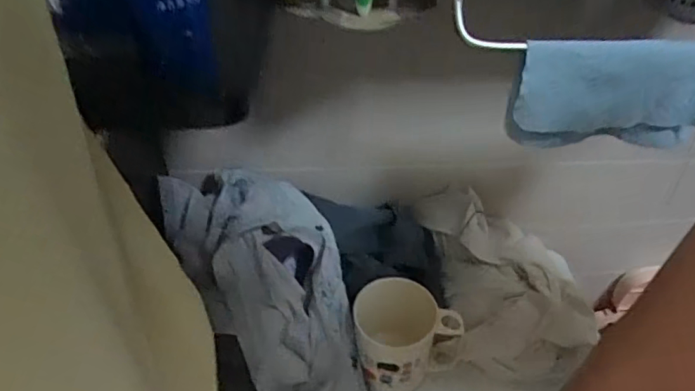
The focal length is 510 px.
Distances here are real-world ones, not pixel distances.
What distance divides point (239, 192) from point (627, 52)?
1.203 feet

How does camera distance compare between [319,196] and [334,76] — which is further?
[319,196]

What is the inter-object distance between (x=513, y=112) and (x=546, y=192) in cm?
26.7

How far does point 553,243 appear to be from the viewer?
2.154ft

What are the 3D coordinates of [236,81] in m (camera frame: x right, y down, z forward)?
(-0.099, -0.103, 0.466)

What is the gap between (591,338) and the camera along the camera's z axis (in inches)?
19.90

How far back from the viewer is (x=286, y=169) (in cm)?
55.4

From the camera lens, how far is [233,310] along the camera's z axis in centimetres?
44.4

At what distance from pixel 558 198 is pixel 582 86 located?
28.4 cm

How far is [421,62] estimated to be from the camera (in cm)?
44.1

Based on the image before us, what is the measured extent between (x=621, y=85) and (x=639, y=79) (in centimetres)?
1.3

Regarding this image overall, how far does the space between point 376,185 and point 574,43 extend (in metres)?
0.286

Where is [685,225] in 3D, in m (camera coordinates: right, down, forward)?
(0.428, 0.038, 0.604)

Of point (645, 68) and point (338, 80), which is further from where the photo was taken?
point (338, 80)

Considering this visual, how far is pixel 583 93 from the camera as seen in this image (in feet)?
1.147

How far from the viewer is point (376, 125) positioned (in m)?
0.513

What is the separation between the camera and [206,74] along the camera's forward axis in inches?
18.00

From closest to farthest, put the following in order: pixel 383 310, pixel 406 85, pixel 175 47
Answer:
pixel 175 47, pixel 406 85, pixel 383 310

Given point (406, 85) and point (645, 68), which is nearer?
point (645, 68)

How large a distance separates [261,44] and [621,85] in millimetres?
283

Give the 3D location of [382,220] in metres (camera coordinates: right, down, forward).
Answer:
(0.039, 0.027, 0.564)

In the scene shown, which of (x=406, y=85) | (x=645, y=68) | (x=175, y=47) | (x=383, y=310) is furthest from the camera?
(x=383, y=310)

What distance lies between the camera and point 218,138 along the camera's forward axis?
52.0 cm
